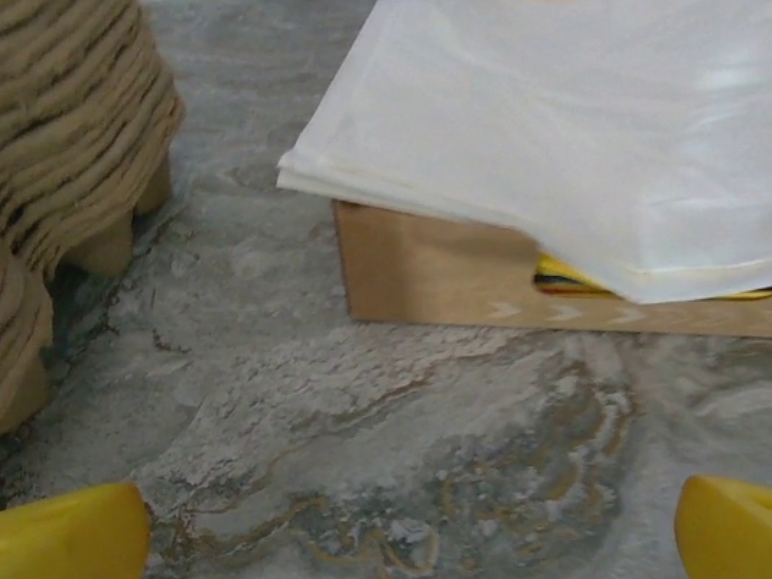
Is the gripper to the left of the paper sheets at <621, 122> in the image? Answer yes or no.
Yes.

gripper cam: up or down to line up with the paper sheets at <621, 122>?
Up.

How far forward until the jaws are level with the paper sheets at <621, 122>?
15.4 cm.

